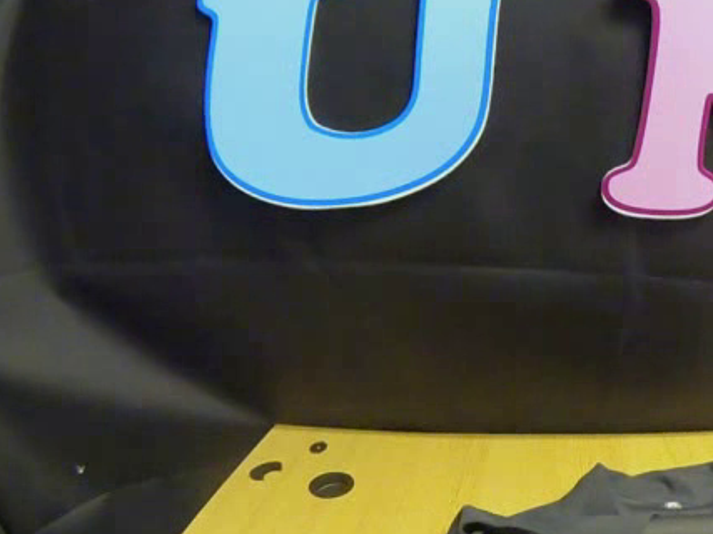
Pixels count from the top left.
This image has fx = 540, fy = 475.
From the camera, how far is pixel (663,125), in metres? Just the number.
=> 0.420
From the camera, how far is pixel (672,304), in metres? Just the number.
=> 0.479
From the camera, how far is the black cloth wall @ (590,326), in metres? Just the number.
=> 0.519
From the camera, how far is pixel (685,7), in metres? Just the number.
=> 0.380
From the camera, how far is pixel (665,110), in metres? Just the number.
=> 0.415
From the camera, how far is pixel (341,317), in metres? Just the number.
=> 0.602
